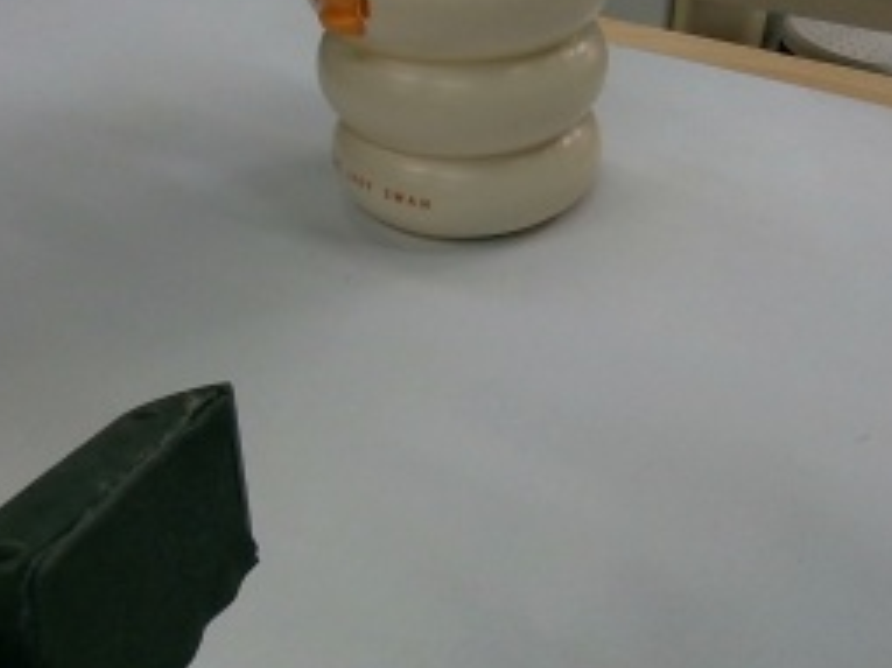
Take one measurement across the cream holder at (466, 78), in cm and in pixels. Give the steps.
True size ≈ 9.2 cm
Edge pixels: (323, 90), (596, 90)
Size in pixels = 596 - 323 = 273 px
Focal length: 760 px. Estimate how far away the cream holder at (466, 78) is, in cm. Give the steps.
Depth = focal length × true size / size in pixels = 760 × 9.2 / 273 = 25.6 cm
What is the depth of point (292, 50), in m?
0.419
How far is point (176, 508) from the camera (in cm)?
7.4
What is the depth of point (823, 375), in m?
0.229
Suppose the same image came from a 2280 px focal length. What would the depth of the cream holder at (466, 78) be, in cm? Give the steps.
Depth = focal length × true size / size in pixels = 2280 × 9.2 / 273 = 76.8 cm
